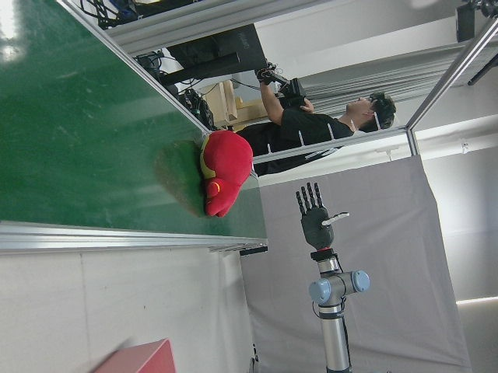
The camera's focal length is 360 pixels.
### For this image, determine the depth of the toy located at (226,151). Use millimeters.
787 mm

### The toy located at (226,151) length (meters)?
0.191 m

